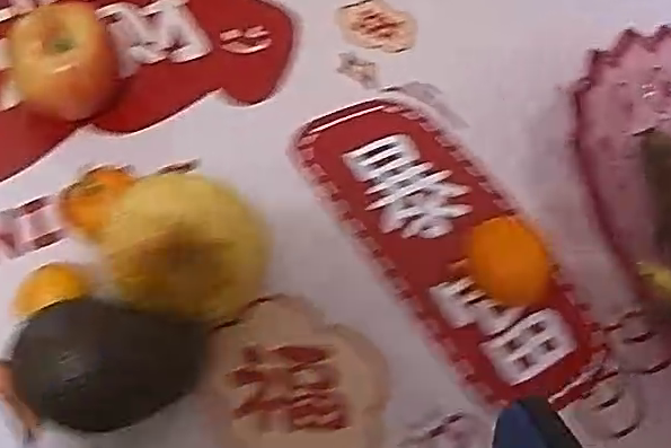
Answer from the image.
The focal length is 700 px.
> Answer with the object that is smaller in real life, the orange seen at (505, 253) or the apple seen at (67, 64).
the orange
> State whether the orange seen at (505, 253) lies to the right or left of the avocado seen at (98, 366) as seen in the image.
right
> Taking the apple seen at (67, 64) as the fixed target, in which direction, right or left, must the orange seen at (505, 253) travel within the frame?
left
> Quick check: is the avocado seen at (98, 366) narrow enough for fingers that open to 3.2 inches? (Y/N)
Y
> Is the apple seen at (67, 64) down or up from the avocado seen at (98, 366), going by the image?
up
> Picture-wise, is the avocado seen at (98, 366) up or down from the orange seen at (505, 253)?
down
